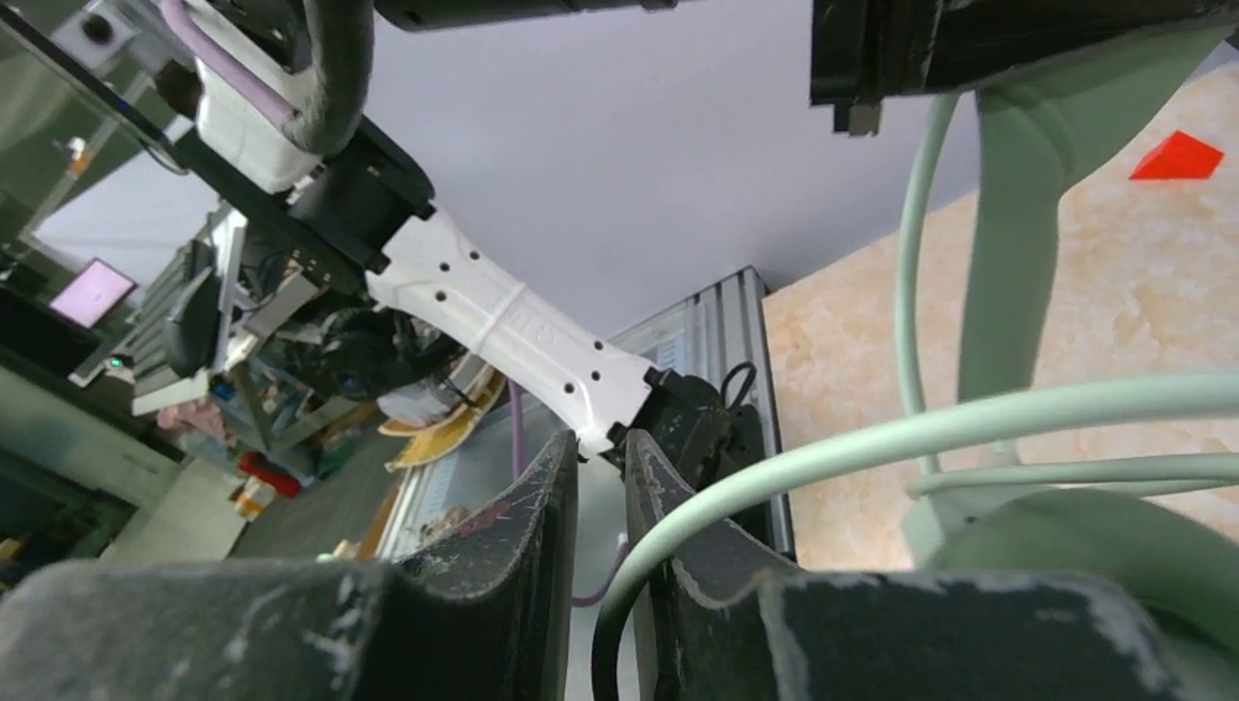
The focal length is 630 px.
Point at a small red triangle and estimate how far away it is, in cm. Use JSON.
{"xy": [1185, 159], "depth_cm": 45.1}
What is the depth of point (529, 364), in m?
0.419
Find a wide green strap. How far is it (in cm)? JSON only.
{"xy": [1064, 116], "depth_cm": 15.1}
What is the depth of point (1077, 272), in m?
0.457
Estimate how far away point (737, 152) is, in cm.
64.0
